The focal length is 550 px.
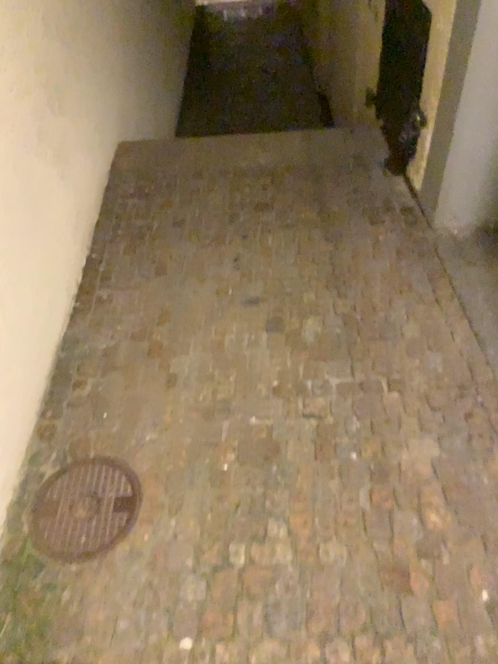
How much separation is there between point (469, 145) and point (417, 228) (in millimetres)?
382

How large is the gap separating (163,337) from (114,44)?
6.28 ft

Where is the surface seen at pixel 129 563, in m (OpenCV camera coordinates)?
(-0.29, 0.58, 1.32)

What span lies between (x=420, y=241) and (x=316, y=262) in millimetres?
404

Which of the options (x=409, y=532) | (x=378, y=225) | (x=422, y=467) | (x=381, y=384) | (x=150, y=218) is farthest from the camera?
(x=150, y=218)

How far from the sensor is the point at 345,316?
5.97 feet

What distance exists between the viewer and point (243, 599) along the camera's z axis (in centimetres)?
124

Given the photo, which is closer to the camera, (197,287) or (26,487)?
(26,487)

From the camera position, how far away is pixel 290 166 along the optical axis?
8.27 feet

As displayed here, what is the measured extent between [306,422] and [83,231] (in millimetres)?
1186

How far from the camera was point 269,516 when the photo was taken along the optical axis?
1.37 meters

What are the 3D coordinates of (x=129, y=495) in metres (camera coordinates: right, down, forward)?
(-0.31, 0.45, 1.45)

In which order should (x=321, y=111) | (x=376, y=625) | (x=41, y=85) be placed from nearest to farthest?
(x=376, y=625) → (x=41, y=85) → (x=321, y=111)

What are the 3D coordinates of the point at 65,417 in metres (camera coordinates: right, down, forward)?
(-0.55, 0.28, 1.63)

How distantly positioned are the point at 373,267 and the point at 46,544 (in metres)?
1.37

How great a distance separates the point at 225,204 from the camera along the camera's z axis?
2.33m

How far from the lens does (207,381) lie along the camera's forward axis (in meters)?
1.69

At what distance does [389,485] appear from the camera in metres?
1.40

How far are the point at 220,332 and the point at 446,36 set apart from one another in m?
1.23

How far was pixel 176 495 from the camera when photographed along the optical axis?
1437 mm

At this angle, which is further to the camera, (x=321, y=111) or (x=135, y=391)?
(x=321, y=111)

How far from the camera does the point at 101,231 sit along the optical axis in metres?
2.26

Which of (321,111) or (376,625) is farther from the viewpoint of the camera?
(321,111)
